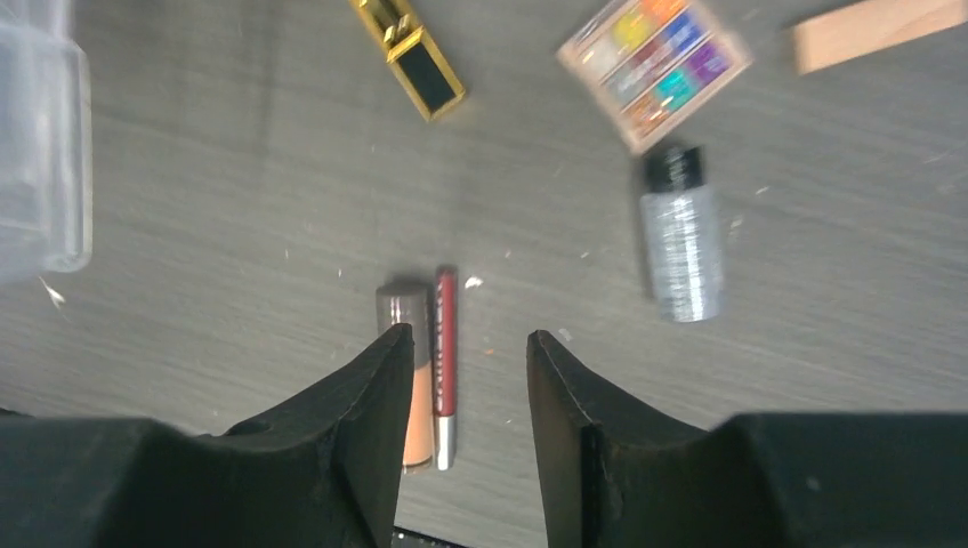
(1) Give your best guess for how wide the black cap at <674, 162> is.
Solution: Edge to edge, the black cap at <674, 162> spans 2.7 cm.
(2) What's the distance between the beige tube at <401, 297> and the black cap at <674, 162>?
Solution: The direct distance between the beige tube at <401, 297> and the black cap at <674, 162> works out to 16.1 cm.
